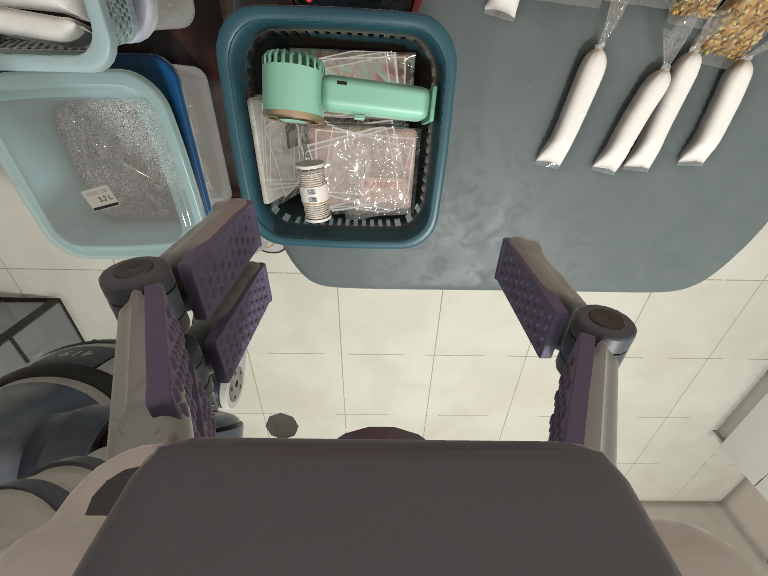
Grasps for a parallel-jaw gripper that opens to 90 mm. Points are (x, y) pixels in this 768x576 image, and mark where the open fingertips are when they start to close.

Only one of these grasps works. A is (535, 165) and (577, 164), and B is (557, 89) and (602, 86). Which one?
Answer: B

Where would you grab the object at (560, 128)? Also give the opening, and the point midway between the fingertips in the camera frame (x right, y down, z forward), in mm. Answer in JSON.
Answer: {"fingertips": [[550, 109], [588, 115]], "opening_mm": 47, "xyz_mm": [224, -212, 425]}

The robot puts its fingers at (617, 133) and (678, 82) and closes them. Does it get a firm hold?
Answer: No

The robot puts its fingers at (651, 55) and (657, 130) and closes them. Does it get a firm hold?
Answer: No

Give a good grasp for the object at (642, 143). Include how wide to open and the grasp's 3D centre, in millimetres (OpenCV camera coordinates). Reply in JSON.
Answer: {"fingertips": [[619, 91], [690, 97]], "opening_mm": 87, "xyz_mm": [319, -228, 416]}

